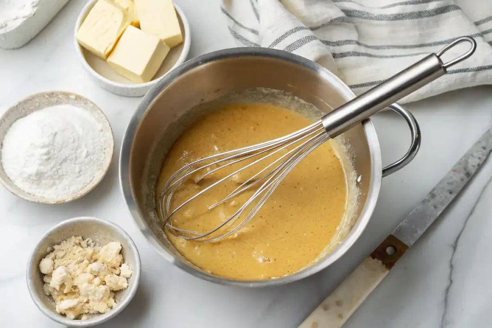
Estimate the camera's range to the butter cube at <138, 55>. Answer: Maybe 59.1 centimeters.
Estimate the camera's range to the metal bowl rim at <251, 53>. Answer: Maybe 53.4 centimeters.
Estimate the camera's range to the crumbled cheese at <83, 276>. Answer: Maybe 53.1 centimeters.
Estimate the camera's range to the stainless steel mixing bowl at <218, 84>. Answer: Maybe 56.6 centimeters.
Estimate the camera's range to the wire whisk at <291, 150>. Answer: Maybe 57.9 centimeters.
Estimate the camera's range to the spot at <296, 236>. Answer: Maybe 55.3 centimeters.
